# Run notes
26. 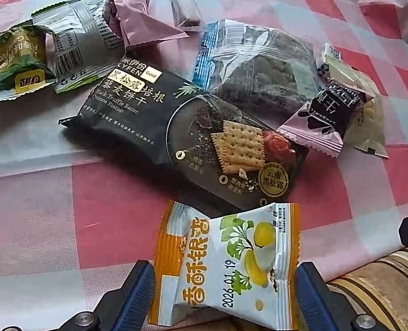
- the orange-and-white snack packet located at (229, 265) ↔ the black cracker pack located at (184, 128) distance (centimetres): 7.2
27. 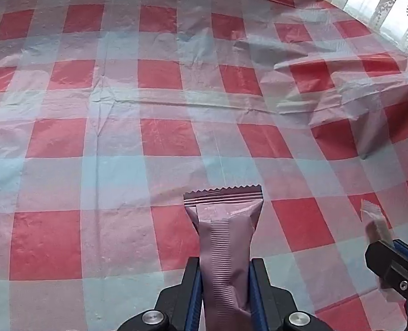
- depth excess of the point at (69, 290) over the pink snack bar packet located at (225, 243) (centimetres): 4.2
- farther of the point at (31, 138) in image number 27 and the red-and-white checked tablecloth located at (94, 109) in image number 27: red-and-white checked tablecloth located at (94, 109) in image number 27
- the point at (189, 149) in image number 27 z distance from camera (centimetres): 27.0
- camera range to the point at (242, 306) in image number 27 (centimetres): 10.2
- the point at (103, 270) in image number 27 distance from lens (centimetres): 16.9
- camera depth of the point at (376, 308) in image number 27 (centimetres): 19.8
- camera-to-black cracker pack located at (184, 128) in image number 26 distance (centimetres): 14.1
